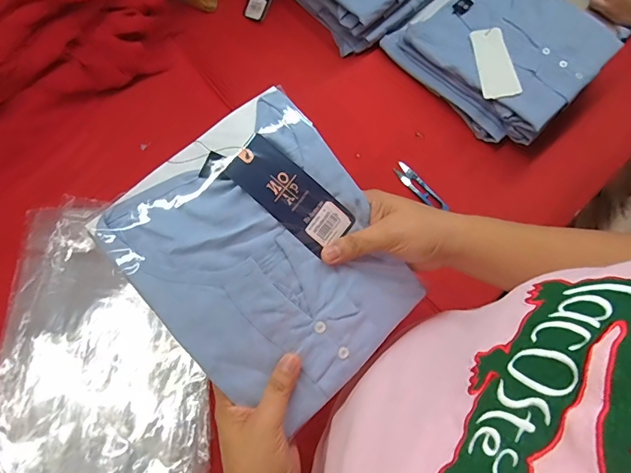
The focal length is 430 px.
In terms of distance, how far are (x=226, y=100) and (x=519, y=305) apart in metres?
0.558

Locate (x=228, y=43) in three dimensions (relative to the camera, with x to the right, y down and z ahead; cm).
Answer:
(-14.4, -31.9, 71.5)

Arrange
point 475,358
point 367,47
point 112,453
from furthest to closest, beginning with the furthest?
point 367,47
point 112,453
point 475,358

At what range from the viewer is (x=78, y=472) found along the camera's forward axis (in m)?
0.527

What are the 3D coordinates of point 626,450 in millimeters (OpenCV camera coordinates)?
(128, 88, 178)

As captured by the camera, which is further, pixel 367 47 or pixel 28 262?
pixel 367 47

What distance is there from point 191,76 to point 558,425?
679 mm

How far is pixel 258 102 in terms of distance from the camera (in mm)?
384

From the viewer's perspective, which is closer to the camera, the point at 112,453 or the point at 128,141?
the point at 112,453

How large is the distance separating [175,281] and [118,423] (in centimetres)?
30.4

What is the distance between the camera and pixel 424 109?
0.696 metres

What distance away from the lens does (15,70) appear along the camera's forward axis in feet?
1.850

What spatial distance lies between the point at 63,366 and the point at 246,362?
331mm

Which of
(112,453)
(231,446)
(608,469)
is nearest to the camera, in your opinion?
(608,469)

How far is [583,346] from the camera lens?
0.221 m

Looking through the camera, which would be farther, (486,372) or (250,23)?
(250,23)

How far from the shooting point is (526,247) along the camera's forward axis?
0.395m

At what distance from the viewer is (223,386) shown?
36.6cm

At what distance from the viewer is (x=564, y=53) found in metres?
0.636

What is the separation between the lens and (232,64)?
0.712m

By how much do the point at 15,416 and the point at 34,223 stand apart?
0.253m

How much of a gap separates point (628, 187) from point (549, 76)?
42.5 centimetres

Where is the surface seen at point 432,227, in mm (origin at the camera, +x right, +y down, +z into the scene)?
(105, -8, 387)
